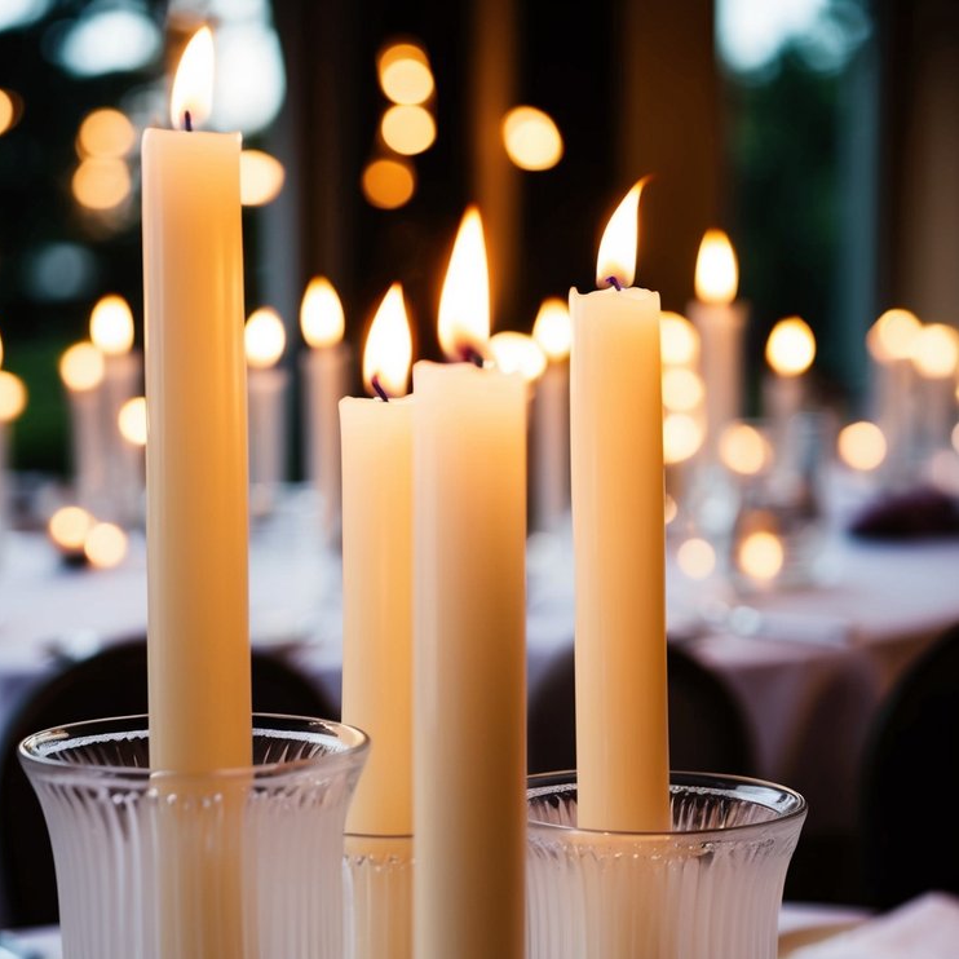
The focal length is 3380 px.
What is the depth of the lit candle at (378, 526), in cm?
108.6
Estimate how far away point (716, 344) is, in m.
4.161
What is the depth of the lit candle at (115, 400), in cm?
468.9
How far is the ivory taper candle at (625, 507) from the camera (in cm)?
104.7
